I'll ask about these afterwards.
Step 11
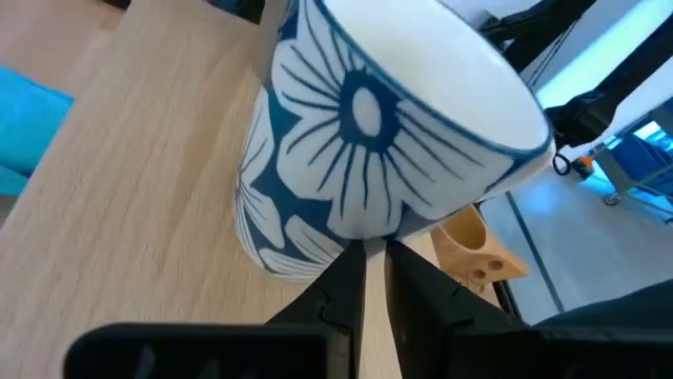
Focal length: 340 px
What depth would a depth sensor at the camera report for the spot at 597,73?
Its depth is about 260.1 centimeters.

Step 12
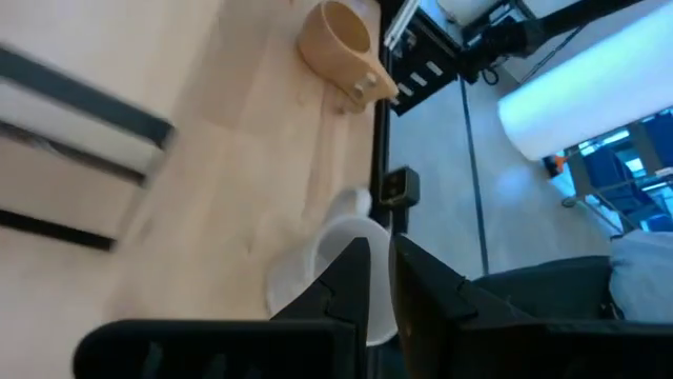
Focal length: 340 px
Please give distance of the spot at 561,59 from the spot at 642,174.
Estimated: 127.2 centimeters.

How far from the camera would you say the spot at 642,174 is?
Roughly 302.7 centimeters.

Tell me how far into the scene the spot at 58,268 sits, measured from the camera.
22.8 centimeters, roughly.

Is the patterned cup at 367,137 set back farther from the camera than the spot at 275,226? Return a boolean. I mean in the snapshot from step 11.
False

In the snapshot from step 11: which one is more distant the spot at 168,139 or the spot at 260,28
Probably the spot at 260,28.

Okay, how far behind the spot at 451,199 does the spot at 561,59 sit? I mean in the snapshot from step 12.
Around 106.9 centimeters deeper.

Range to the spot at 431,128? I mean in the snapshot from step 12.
It's about 231.5 centimeters away.

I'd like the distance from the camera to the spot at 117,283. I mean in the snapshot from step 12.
It's 24.7 centimeters away.

